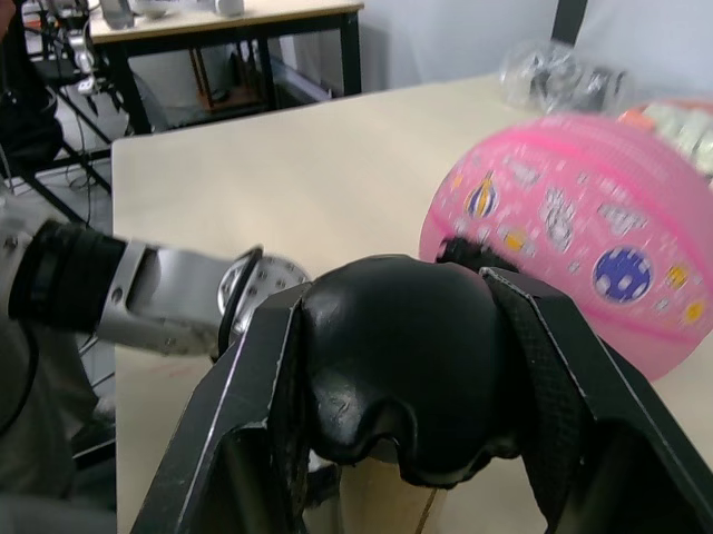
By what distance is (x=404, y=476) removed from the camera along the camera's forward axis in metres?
0.065

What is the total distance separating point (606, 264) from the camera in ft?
0.669

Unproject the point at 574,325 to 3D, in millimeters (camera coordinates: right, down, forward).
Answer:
(34, 9, 67)

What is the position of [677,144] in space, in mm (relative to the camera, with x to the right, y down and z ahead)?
(365, -138, 482)

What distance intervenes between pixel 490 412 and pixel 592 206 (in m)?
0.179

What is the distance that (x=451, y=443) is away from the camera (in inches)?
2.52

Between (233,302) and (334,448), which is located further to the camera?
(233,302)

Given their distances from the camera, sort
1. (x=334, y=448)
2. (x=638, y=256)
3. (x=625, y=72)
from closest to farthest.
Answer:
1. (x=334, y=448)
2. (x=638, y=256)
3. (x=625, y=72)

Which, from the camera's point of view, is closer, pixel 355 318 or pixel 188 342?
pixel 355 318

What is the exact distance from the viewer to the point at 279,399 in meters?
0.061

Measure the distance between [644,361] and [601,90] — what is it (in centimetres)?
53.6

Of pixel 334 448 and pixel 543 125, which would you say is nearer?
pixel 334 448

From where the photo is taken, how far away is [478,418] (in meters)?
0.066

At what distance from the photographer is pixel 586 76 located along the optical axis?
634mm

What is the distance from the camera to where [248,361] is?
65 millimetres

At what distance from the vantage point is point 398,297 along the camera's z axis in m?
0.075

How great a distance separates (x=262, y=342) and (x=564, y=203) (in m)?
0.194

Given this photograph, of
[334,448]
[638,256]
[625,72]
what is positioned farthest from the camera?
[625,72]

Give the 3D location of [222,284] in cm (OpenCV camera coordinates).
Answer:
(-7.9, 1.1, 26.2)

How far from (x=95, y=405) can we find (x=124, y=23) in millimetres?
1083

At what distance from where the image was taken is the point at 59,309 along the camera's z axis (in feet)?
0.744

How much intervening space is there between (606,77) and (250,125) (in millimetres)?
558

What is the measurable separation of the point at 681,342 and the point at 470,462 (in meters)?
0.225
